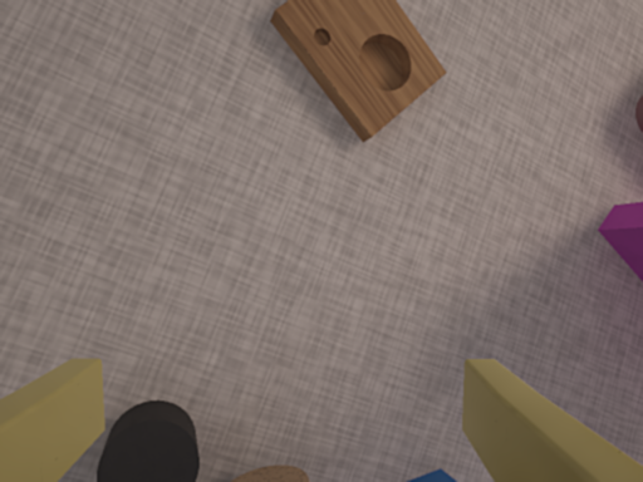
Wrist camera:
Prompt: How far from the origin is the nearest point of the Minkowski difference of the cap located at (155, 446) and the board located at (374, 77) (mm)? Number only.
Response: 174

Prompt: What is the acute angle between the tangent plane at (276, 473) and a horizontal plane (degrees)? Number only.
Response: 90

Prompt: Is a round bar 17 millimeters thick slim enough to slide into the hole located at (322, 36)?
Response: no

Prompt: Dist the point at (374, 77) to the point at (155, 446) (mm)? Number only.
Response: 224

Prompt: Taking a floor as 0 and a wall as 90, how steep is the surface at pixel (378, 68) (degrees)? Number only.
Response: 0

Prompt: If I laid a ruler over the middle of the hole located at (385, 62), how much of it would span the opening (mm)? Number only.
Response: 33

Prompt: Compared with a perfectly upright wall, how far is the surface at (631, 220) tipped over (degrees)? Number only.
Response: 0

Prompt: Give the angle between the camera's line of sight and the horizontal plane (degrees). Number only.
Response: 72

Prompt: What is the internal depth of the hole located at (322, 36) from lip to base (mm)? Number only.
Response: 4

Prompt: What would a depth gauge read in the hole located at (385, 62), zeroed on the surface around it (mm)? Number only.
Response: 11

